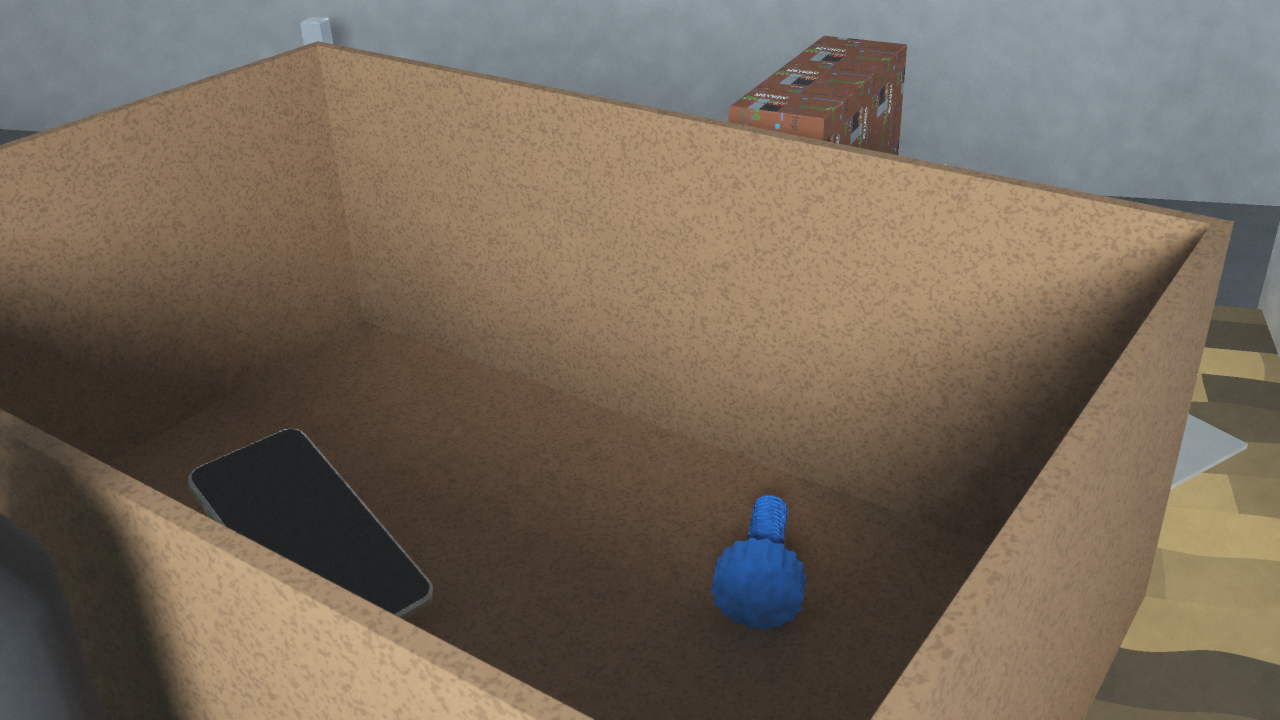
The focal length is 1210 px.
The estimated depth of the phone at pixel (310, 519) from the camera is 65 centimeters.
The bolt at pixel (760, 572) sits 62 centimeters from the camera.
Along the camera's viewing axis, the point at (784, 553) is 62 centimeters out.
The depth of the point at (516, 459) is 78 centimeters.
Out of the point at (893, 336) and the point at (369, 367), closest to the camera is the point at (893, 336).
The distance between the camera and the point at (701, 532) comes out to 71 centimeters.
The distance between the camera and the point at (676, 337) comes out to 76 centimeters.
